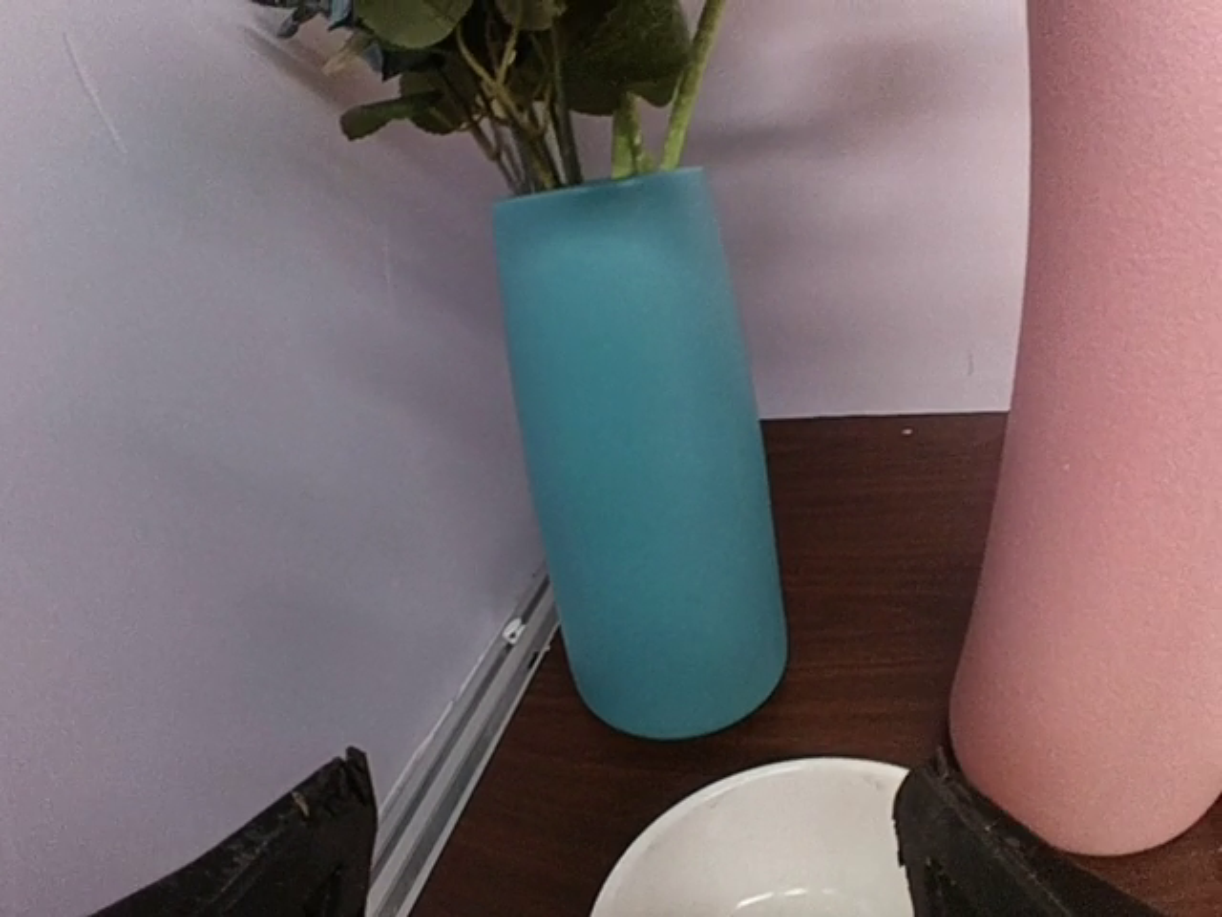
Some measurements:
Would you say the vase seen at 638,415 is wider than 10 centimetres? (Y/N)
N
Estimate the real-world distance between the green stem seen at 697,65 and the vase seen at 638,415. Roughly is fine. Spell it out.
twelve centimetres
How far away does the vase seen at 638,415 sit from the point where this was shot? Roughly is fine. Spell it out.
nineteen centimetres
